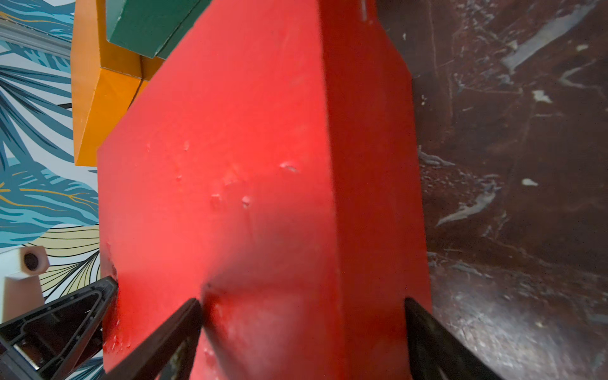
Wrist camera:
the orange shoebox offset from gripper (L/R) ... 22.4 centimeters left
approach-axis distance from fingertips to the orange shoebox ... 21.9 centimeters
